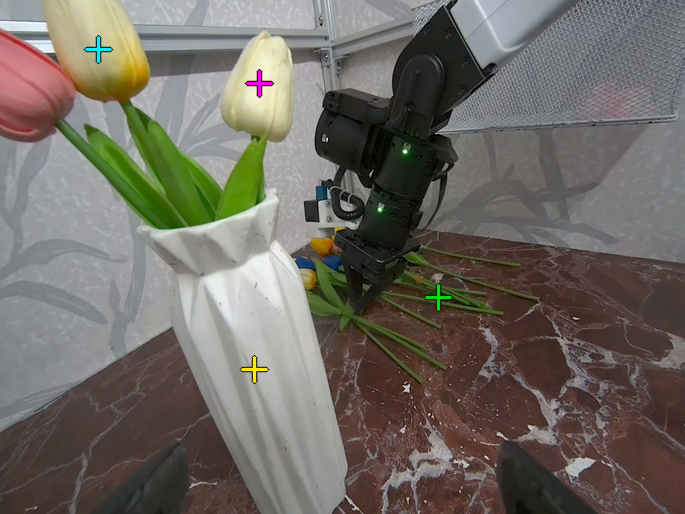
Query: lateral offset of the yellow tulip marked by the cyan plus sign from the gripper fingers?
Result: left by 96 mm
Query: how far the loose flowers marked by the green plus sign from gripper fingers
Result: approximately 425 mm
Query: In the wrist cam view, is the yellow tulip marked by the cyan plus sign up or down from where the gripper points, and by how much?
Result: up by 109 mm
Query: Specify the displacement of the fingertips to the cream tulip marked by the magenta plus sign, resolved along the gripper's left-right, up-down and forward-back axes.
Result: left by 34 mm, up by 98 mm, forward by 98 mm
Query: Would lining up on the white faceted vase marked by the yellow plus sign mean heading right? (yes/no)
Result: no
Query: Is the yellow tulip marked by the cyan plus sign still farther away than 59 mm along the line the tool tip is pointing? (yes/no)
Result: yes
